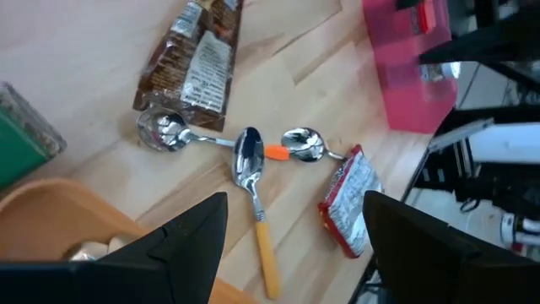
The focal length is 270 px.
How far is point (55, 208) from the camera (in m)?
0.175
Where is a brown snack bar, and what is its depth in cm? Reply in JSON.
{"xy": [186, 78], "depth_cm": 22.7}
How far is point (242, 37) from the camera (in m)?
0.273
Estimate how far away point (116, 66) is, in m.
0.197
